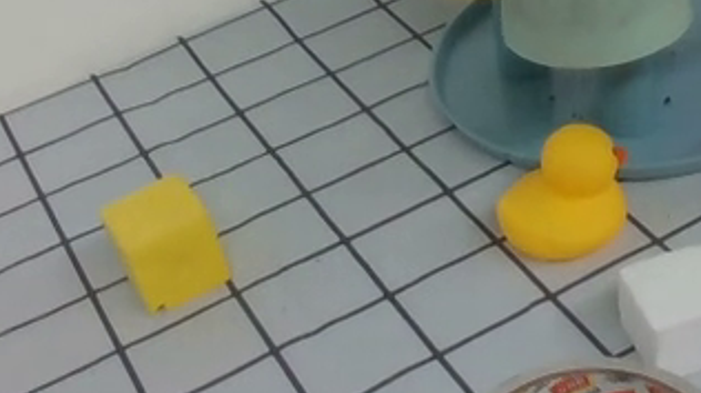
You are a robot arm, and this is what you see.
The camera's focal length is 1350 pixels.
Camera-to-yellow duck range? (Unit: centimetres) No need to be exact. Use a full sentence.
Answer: The yellow duck lies at roughly 50 cm from the camera.
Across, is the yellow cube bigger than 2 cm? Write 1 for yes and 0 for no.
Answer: 1
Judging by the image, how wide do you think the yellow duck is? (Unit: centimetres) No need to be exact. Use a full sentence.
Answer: The span of the yellow duck from edge to edge is 5 cm.
